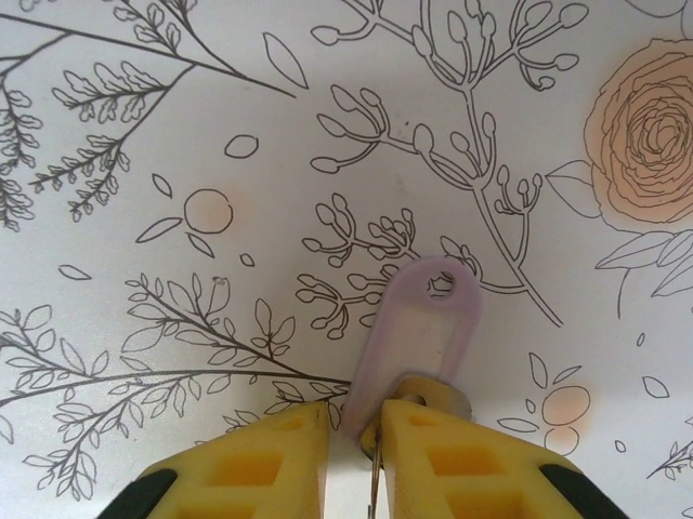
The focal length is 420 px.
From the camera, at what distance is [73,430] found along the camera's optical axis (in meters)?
0.086

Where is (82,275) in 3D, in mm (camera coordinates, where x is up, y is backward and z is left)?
(-3, -79, 51)

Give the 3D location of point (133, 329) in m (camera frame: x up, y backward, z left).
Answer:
(-0.014, -0.083, 0.043)

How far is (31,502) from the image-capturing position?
8.9 centimetres

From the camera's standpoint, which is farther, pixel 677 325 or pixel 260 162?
pixel 677 325

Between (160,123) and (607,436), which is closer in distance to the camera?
(160,123)

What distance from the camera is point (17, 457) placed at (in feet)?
0.282

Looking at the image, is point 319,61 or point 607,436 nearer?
point 319,61

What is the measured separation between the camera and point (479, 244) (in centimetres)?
8.9

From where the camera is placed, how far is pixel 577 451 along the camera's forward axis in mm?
106

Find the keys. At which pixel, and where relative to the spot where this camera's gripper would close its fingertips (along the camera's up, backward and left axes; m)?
(428, 319), offset (0.023, 0.002, -0.016)

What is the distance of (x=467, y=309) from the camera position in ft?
0.303

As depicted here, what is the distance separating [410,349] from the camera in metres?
0.092

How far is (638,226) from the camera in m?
0.093

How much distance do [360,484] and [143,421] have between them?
5.1 centimetres

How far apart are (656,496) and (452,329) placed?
8.0cm

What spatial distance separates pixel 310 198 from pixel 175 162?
2.5cm
